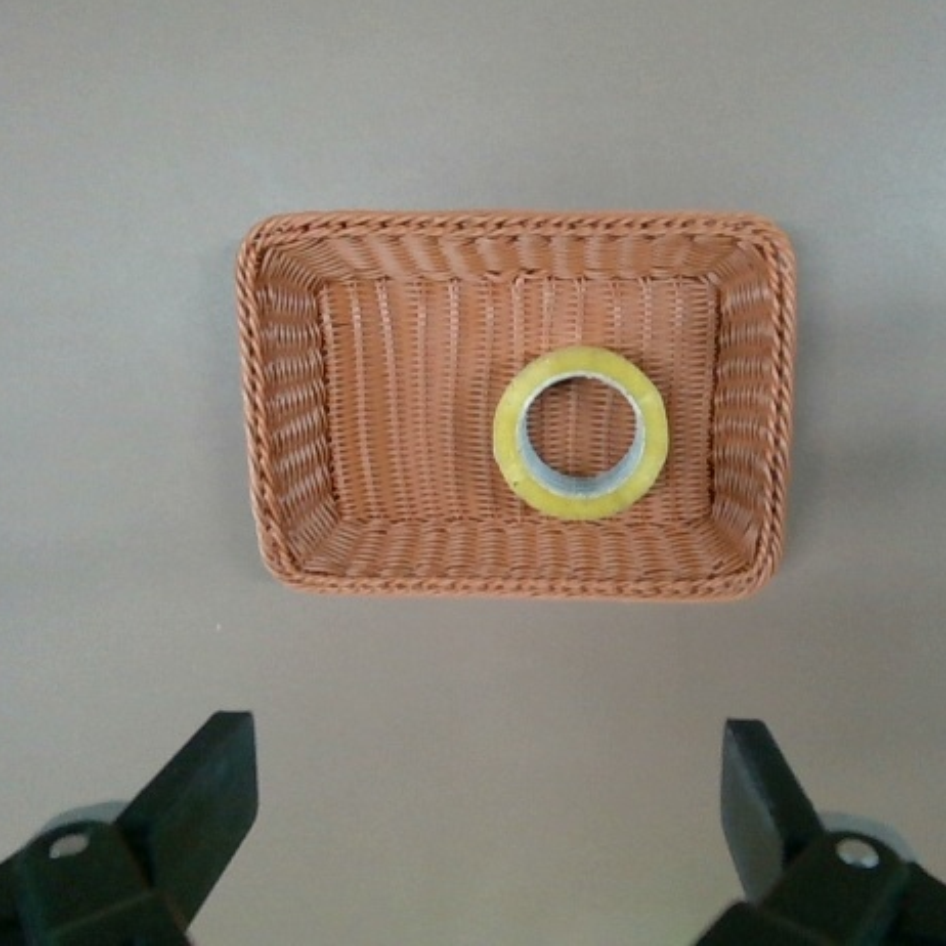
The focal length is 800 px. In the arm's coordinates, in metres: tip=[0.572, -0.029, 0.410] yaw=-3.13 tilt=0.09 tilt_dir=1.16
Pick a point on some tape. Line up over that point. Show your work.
Tape: pixel (568, 496)
Spot straight below the gripper: (547, 456)
Offset right in the image ≈ 0.016 m
Offset up in the image ≈ -0.019 m
Image right, in the arm's axes = (cos(yaw), sin(yaw)) = (cos(-3.13), sin(-3.13)) = (-1.000, -0.012)
Image up, in the arm's axes = (-sin(yaw), cos(yaw)) = (0.012, -1.000)
Move = offset right · image right + offset up · image up = 0.016 · (-1.000, -0.012) + (-0.019) · (0.012, -1.000) = (-0.016, 0.019) m
Goal = tip + move = (0.572, -0.029) + (-0.016, 0.019) = (0.556, -0.010) m
Distance to move = √((-0.016)² + 0.019²) = 0.025 m
Lined up before the move (within 0.02 m)? 0.025 ≥ 0.02, so no
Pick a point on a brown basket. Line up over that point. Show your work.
Brown basket: pixel (385, 326)
Spot straight below the gripper: (547, 456)
Offset right in the image ≈ -0.109 m
Offset up in the image ≈ 0.092 m
Image right, in the arm's axes = (cos(yaw), sin(yaw)) = (cos(-3.13), sin(-3.13)) = (-1.000, -0.012)
Image up, in the arm's axes = (-sin(yaw), cos(yaw)) = (0.012, -1.000)
Move = offset right · image right + offset up · image up = -0.109 · (-1.000, -0.012) + 0.092 · (0.012, -1.000) = (0.110, -0.091) m
Goal = tip + move = (0.572, -0.029) + (0.110, -0.091) = (0.682, -0.120) m
Distance to move = √(0.110² + (-0.091)²) = 0.143 m
Lined up before the move (within 0.02 m)? 0.143 ≥ 0.02, so no
